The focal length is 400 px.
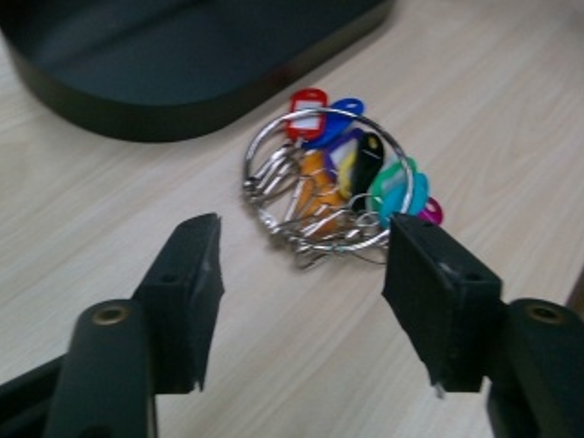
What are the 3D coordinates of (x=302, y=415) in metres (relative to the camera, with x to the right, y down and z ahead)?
(0.004, 0.083, 0.168)

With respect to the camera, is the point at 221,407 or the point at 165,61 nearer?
the point at 221,407

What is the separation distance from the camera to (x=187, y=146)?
0.208 metres

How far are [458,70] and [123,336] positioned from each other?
314 mm

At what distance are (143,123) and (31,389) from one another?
15.0 centimetres

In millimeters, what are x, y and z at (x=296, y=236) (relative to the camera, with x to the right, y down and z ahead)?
(2, 9, 199)

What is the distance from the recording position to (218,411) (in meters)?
0.159

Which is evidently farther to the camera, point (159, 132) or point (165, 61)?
point (165, 61)

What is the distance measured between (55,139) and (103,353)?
0.550 feet

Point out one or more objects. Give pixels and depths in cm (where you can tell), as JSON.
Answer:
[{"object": "black oval tray", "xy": [154, 73], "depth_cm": 22.3}, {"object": "metal ring", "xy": [334, 187]}]

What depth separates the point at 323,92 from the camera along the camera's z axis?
0.246 metres

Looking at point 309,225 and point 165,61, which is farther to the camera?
point 165,61

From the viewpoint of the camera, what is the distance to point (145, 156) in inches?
7.81

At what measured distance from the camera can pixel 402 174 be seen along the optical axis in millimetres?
216

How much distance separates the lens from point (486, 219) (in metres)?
0.245

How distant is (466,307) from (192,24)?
24.2 centimetres

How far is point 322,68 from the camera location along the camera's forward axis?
0.262 metres

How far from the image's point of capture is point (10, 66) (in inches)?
7.80
